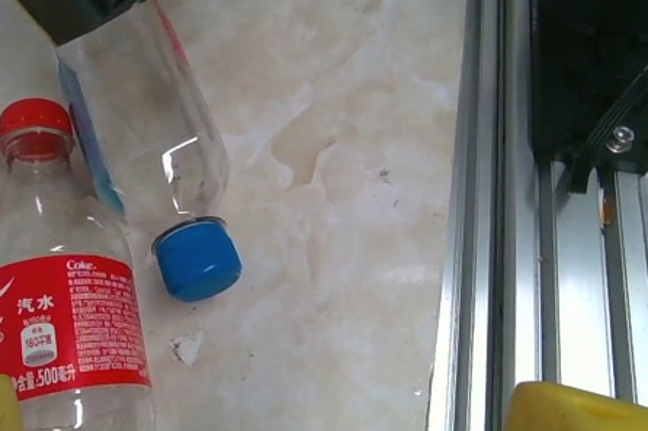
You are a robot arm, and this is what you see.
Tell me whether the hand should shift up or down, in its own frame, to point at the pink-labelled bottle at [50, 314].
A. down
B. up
A
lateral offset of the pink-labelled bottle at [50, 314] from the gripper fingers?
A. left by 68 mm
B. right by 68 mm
A
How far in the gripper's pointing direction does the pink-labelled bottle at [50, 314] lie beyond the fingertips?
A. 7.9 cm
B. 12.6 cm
A
